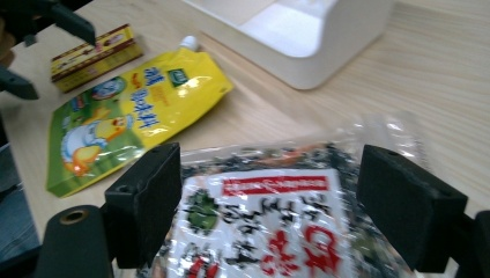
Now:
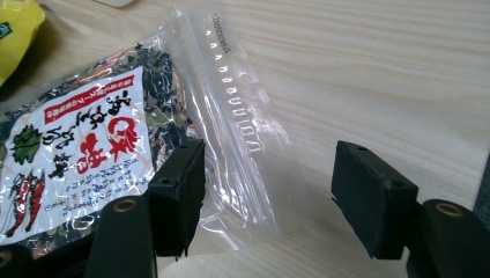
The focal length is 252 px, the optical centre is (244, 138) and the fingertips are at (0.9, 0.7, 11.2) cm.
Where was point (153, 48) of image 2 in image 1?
[348, 154]
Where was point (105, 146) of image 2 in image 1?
[299, 254]
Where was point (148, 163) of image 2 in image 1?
out of view
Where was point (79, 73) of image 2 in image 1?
[261, 151]
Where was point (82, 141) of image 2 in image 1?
[270, 236]
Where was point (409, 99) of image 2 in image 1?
out of view
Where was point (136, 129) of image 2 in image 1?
[339, 247]
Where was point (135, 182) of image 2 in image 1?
out of view
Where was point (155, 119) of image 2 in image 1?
[358, 242]
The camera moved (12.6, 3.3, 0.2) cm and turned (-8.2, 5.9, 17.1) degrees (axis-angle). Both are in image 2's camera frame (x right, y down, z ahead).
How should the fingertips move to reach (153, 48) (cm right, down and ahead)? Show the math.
Match in image 1: (348, 154)
Lens distortion: small
Without the rotation = (348, 154) rotated by (8.2, -5.9, -17.1) degrees = (315, 92)
Shift in x = 315 - 153 = 162 px
Pixels from centre = 315 - 244 = 71 px
Depth = (focal length × move right - pixels from centre × move ahead) / shift = (252 × 12.6 - 71 × 0.2) / 162 = (3175.2 - 14.2) / 162 = 3161 / 162 = 19.5 cm
Right of the camera ≈ -7.2 cm
Down from the camera ≈ -7.1 cm
Offset = (right, down, depth) - fingertips = (-7.2, -7.1, 19.5) - (0.9, 0.7, 11.2) = (-8.1, -7.8, 8.3) cm
Is that point where the fingertips would close? no
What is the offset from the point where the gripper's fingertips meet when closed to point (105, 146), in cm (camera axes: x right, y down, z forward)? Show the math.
Match in image 1: (299, 254)
Lens distortion: small
Without the rotation = (299, 254) rotated by (8.2, -5.9, -17.1) degrees = (295, 195)
Shift in x = 295 - 105 = 190 px
Pixels from centre = 295 - 244 = 51 px
Depth = (focal length × move right - pixels from centre × move ahead) / shift = (252 × 12.6 - 51 × 0.2) / 190 = (3175.2 - 10.2) / 190 = 3165 / 190 = 16.7 cm
Right of the camera = (x - centre x) × depth / focal length = (105 - 244) × 16.7 / 252 = -9.2 cm
Down from the camera = (y - centre y) × depth / focal length = (146 - 138) × 16.7 / 252 = 0.5 cm
Offset = (right, down, depth) - fingertips = (-9.2, 0.5, 16.7) - (0.9, 0.7, 11.2) = (-10.1, -0.2, 5.5) cm
Is that point where the fingertips would close? no
